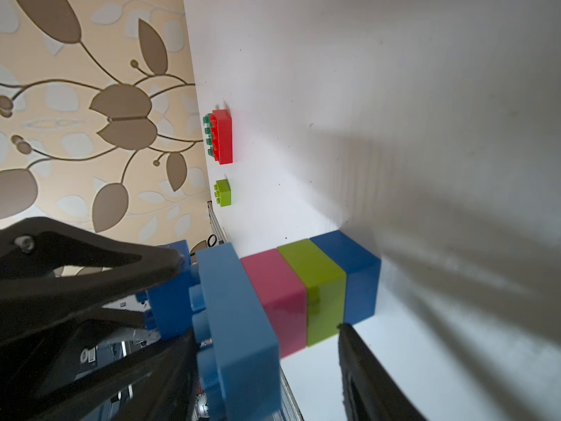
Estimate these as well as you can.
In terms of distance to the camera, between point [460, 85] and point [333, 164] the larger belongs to point [333, 164].
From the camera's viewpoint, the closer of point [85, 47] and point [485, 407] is point [485, 407].
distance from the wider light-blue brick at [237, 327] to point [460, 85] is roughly 8.8 cm
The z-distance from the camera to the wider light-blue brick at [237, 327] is 7.2 cm.
